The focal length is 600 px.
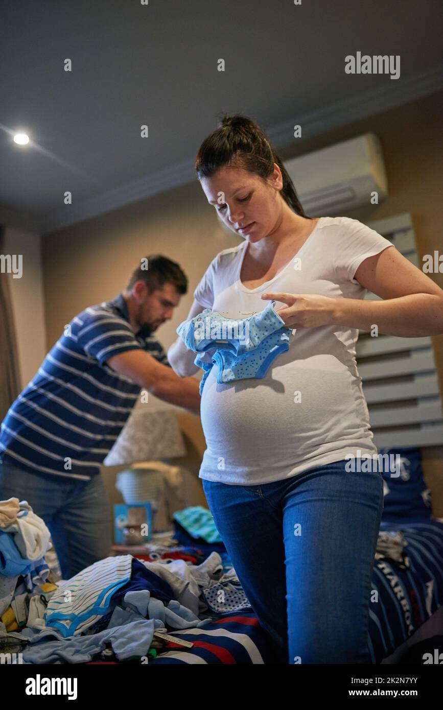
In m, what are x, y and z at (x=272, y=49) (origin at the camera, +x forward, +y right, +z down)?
(2.40, 0.20, -1.22)

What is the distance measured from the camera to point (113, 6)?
2.15 metres

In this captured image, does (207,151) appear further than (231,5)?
No

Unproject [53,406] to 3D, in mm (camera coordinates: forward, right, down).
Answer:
(1840, -515, 159)

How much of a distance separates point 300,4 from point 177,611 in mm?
2078

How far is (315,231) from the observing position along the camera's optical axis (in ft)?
3.78

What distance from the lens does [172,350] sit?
1418 millimetres

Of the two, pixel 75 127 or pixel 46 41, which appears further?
pixel 75 127

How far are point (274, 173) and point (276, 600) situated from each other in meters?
0.84

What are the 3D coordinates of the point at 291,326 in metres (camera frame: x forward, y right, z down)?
(1.07, 0.12, -0.05)

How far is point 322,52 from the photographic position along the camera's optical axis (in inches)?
96.7

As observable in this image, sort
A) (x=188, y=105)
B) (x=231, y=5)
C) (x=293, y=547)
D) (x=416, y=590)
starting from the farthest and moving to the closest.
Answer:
(x=188, y=105) > (x=231, y=5) > (x=416, y=590) > (x=293, y=547)

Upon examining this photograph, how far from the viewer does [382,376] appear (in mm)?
2830

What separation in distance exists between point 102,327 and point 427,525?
1.44m

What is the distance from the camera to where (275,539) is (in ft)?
3.56

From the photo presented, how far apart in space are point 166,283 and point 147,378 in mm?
539

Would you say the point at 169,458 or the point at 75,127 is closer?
the point at 75,127

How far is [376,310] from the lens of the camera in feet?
3.42

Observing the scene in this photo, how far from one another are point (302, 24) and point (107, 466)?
242 centimetres

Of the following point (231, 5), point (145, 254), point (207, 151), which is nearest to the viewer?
point (207, 151)

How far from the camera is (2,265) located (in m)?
2.89

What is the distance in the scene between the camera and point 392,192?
8.96 feet

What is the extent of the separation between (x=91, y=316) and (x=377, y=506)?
1.15 meters
